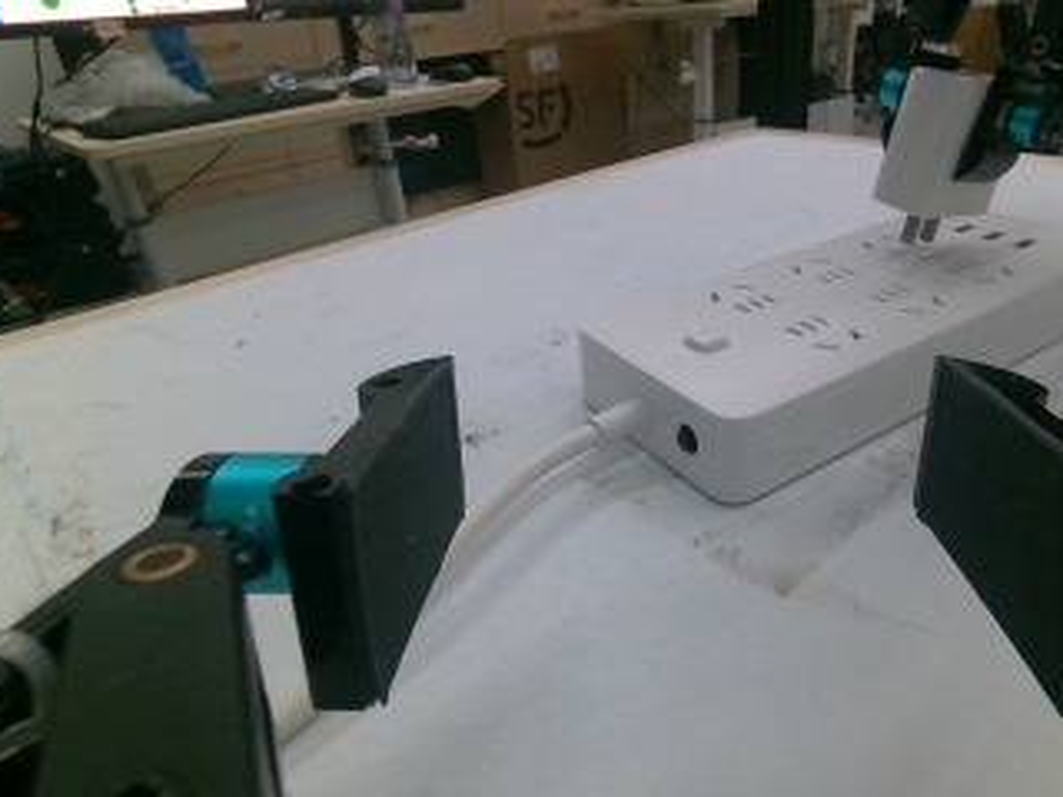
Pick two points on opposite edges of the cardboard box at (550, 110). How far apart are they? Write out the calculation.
Actual size ≈ 61.3 cm
Endpoints: (475, 120), (627, 100)
Apparent size = √((627 − 475)² + (120 − 100)²) = 153 px
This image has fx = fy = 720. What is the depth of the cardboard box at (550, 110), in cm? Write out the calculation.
Distance = focal length × actual size / apparent size = 720 × 61.3 / 153 = 288.5 cm
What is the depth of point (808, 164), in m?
0.566
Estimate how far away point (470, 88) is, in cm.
153.7
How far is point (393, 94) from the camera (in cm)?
146.3
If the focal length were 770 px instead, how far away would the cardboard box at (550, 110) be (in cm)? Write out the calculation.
Distance = focal length × actual size / apparent size = 770 × 61.3 / 153 = 308.5 cm
